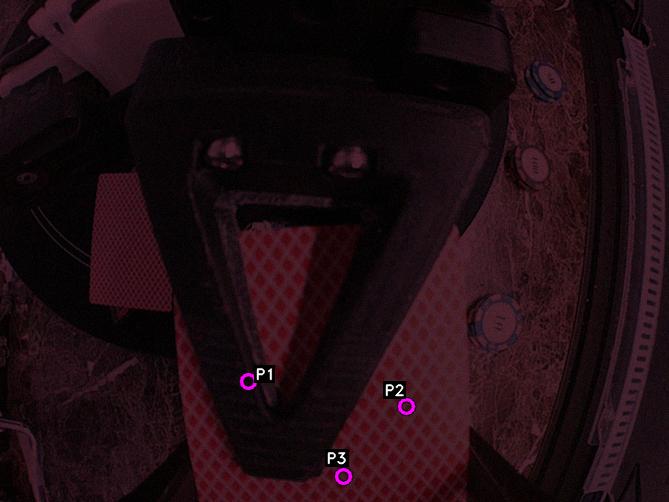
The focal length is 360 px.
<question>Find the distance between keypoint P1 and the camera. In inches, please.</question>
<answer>Roughly 2.4 in</answer>
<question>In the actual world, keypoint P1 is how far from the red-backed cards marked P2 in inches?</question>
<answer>Roughly 1.3 in</answer>
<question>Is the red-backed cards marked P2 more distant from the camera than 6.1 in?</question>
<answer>No</answer>
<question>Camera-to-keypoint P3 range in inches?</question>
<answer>Roughly 2.7 in</answer>
